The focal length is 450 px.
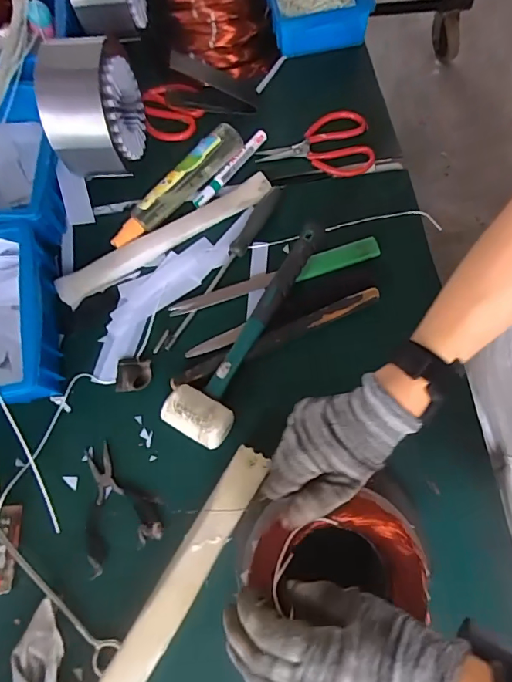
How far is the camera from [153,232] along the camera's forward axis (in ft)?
1.920

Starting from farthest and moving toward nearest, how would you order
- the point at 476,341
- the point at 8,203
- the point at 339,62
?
the point at 339,62 > the point at 8,203 > the point at 476,341

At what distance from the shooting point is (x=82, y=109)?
527 mm

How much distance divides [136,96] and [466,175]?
3.568 feet

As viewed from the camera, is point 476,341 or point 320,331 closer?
point 476,341

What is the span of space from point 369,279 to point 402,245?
6.2cm

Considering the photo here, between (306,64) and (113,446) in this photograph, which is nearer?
(113,446)

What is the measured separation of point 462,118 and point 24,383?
5.381 ft

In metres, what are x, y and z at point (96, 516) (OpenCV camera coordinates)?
(-0.172, 0.191, 0.503)

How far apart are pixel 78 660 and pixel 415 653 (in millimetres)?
363

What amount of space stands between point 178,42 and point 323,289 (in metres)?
0.425

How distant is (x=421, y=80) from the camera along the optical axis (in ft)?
4.733

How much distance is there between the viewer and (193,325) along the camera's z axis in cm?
55.3

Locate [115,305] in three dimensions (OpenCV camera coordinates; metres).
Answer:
(-0.176, -0.045, 0.581)

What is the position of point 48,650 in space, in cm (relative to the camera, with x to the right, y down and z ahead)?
(-20.5, 30.8, 46.4)

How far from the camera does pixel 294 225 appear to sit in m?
0.580

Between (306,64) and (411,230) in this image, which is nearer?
(411,230)

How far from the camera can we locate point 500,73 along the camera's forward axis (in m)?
1.551

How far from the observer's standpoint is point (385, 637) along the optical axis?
0.914ft

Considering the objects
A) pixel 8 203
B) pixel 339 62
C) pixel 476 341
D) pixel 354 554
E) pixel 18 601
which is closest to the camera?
pixel 476 341

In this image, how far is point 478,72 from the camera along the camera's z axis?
5.046 ft

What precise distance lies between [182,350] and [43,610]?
302 millimetres

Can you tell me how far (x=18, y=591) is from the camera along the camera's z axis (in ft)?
1.624
